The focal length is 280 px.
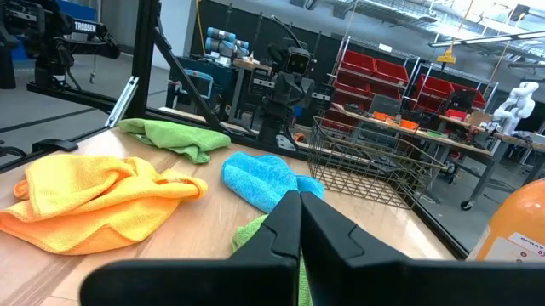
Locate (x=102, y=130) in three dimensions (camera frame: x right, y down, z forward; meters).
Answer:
(-0.370, -0.053, 0.598)

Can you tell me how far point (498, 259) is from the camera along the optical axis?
0.316 m

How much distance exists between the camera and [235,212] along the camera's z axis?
1.423ft

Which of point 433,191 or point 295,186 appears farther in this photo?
point 433,191

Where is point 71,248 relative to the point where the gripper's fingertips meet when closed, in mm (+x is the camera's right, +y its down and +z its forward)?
(-211, 75, 165)

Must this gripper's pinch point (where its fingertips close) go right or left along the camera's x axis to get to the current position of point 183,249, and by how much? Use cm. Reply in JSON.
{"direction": "left", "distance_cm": 11.7}

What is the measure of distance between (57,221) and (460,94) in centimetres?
448.1

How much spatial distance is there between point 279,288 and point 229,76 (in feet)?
8.598

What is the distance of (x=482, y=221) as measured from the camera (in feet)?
9.338

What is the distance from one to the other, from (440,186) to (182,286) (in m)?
4.235

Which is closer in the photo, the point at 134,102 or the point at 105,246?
the point at 105,246

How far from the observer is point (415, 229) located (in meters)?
0.540

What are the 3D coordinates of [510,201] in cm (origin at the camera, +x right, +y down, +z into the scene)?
(28.1, 5.5, 32.2)

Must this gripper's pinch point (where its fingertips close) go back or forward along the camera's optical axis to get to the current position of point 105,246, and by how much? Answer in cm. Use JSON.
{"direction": "forward", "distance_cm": 17.8}

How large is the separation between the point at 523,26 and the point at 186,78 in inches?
215.38

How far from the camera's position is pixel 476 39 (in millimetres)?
4111

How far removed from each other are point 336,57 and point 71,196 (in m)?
4.066

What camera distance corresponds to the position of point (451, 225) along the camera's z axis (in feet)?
8.446

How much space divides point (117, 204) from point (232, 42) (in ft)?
8.014

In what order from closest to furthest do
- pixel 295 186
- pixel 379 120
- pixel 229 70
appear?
pixel 295 186 < pixel 229 70 < pixel 379 120

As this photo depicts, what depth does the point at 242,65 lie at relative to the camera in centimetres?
254.6

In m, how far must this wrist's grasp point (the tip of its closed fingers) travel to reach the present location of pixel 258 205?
0.355

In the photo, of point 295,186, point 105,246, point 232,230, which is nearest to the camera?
point 105,246

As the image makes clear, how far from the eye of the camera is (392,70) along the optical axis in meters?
3.779

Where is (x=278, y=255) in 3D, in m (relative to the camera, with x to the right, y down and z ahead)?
(0.001, 0.022, 0.060)

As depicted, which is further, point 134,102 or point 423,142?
point 423,142

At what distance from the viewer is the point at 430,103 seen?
387.5 cm
